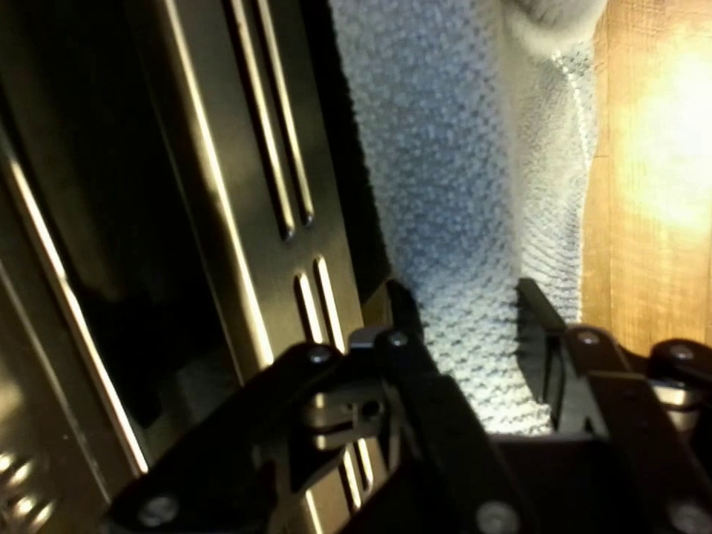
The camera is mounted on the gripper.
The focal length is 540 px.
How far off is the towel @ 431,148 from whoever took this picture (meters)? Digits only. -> 0.143
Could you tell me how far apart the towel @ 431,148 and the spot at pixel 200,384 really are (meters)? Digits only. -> 0.086
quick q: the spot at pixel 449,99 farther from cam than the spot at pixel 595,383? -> yep
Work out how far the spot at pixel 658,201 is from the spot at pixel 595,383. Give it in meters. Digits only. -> 0.944
